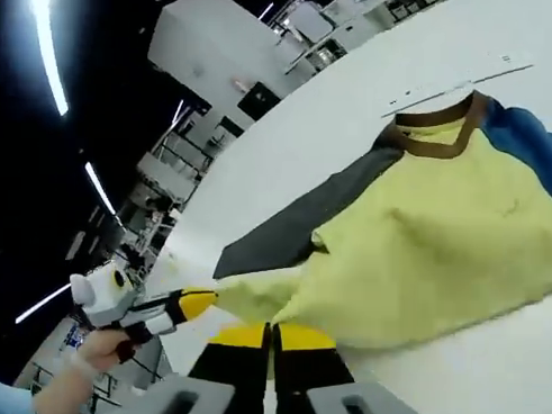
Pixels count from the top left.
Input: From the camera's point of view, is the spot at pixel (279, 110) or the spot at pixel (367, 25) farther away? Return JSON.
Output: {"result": "spot at pixel (367, 25)"}
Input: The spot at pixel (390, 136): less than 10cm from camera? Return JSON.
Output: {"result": false}
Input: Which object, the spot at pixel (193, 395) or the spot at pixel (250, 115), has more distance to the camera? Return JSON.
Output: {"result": "spot at pixel (250, 115)"}
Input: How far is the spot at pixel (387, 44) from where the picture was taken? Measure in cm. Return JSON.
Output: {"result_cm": 53.9}
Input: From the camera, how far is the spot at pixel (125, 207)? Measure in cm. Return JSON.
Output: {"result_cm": 522.7}
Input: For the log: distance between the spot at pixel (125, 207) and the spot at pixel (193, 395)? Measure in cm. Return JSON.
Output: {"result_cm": 645.1}
